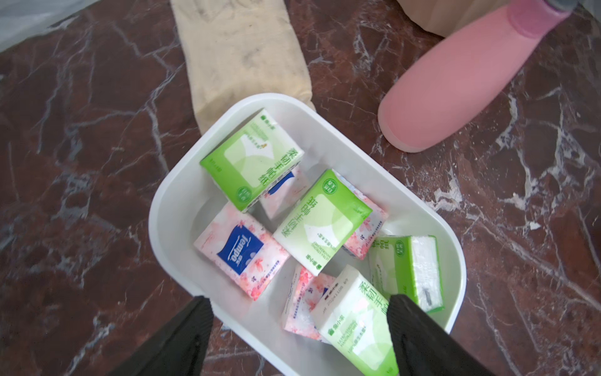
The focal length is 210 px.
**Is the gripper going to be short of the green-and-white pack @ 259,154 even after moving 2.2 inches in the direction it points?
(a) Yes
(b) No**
(a)

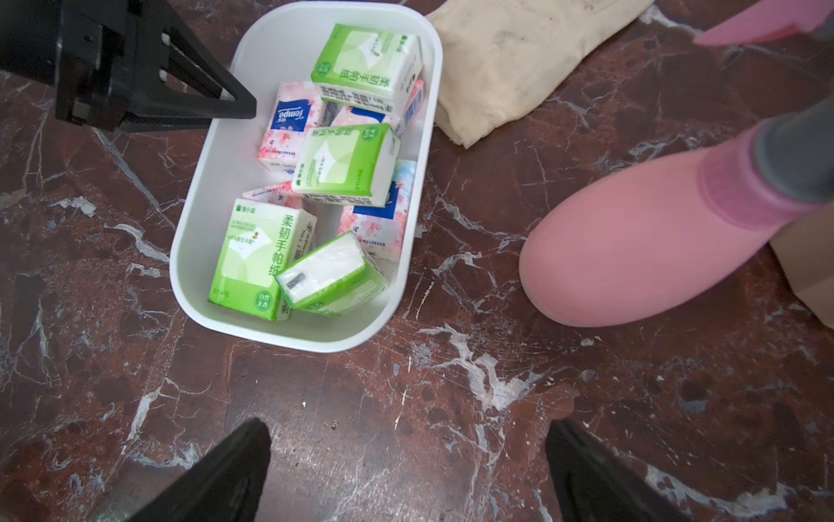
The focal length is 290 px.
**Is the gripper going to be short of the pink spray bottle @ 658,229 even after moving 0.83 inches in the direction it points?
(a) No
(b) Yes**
(b)

